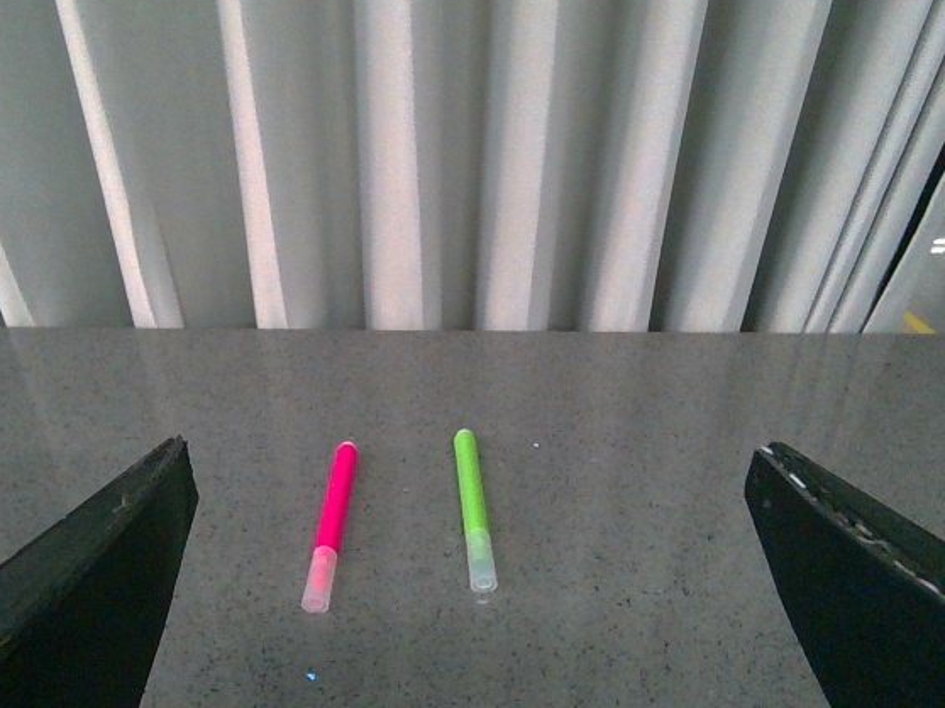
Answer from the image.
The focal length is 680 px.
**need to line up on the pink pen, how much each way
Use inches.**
left by 2.2, then down by 10.4

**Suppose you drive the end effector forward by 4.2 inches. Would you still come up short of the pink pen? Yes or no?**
Yes

